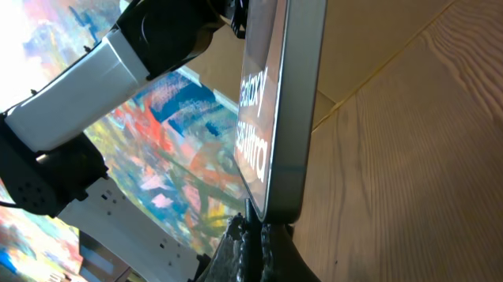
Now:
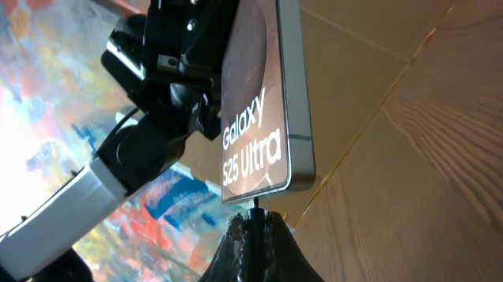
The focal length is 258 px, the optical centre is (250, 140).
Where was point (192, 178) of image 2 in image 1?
[200, 85]
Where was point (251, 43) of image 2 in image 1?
moved
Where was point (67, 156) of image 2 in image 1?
[67, 44]
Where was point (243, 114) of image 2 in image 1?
moved
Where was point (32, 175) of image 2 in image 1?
[29, 61]
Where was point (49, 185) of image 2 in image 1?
[49, 74]
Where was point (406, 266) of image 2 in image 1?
[416, 194]
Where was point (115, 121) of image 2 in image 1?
[120, 9]
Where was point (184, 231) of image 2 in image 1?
[187, 138]
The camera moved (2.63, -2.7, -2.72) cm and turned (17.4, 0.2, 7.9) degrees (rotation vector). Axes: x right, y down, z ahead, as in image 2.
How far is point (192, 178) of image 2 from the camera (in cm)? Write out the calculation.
Match in image 1: (200, 85)
Lens distortion: small
Corrected for the turn = (200, 85) rotated by (-17.4, -0.2, -7.9) degrees = (198, 171)
Shift in y = 171 − 178 = -7 px, too small to triangulate
Estimated depth ≈ 91.6 cm
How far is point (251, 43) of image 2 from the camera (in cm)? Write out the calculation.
Match in image 1: it moved, so can't triangulate
Estimated depth ≈ 11.2 cm
